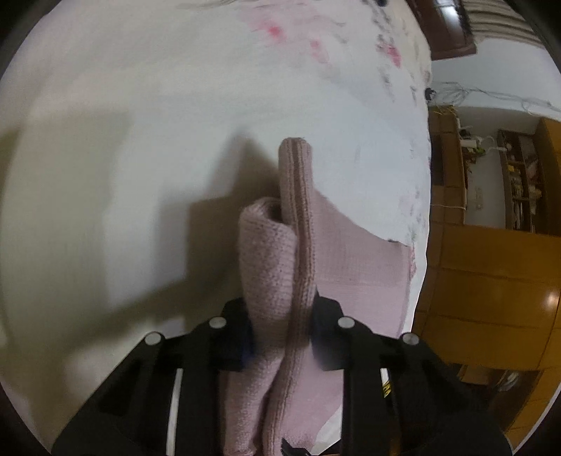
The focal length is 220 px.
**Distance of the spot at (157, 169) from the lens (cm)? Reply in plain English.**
The spot at (157, 169) sits 8.1 cm from the camera.

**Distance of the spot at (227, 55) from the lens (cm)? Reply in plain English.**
The spot at (227, 55) sits 9.5 cm from the camera.

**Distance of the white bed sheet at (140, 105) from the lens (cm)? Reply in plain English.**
The white bed sheet at (140, 105) sits 6.7 cm from the camera.

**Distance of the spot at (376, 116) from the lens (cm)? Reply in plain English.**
The spot at (376, 116) sits 27.7 cm from the camera.

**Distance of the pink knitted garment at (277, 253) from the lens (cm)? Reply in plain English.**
The pink knitted garment at (277, 253) sits 8.7 cm from the camera.

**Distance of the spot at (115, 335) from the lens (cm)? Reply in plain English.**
The spot at (115, 335) sits 6.7 cm from the camera.

